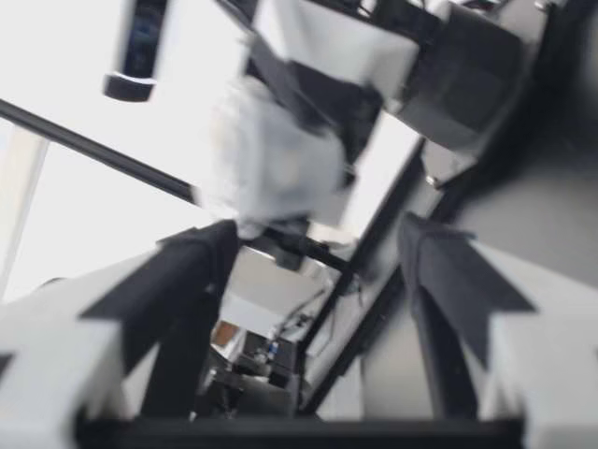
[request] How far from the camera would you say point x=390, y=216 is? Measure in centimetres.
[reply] Maybe 85.2 centimetres.
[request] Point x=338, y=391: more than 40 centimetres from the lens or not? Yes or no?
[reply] yes
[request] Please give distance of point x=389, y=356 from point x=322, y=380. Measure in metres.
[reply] Roughly 0.190 metres.
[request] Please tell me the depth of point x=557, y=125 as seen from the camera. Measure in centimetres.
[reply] Roughly 48.7 centimetres from the viewpoint.
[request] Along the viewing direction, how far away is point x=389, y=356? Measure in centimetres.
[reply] It's about 62.5 centimetres away.
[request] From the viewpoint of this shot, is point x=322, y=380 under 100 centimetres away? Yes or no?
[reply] yes
